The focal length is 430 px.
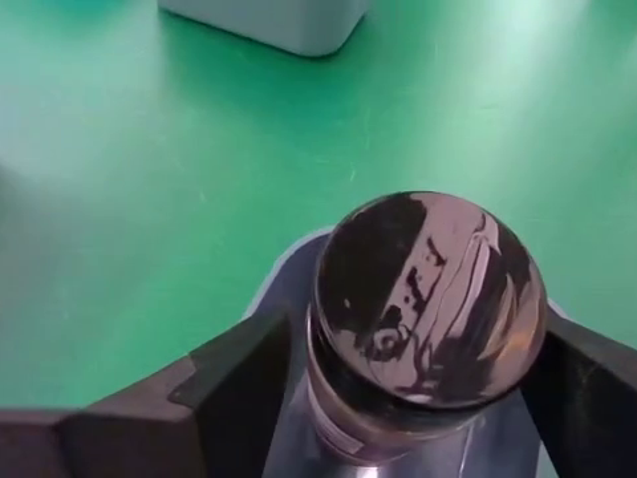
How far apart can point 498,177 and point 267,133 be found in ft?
0.441

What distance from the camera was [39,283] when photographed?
7.93 inches

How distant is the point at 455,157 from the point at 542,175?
5.2 centimetres

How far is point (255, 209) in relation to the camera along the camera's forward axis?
22.3 cm

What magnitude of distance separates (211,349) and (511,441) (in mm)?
114

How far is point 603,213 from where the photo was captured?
0.227 meters

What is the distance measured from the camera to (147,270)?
205mm

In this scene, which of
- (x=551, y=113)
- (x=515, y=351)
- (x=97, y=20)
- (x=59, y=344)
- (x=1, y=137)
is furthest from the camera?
(x=97, y=20)

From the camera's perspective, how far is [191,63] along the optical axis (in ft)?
0.906

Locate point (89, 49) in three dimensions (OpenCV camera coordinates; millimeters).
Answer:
(-140, -117, 279)

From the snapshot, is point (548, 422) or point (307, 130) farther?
point (307, 130)

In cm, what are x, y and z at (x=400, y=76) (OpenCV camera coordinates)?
(5.4, -10.6, 27.7)

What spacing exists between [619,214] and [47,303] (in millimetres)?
292

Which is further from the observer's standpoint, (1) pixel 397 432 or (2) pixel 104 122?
(2) pixel 104 122

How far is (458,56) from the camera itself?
290mm

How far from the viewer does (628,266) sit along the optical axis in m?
0.210

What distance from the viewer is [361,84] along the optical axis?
0.272 m
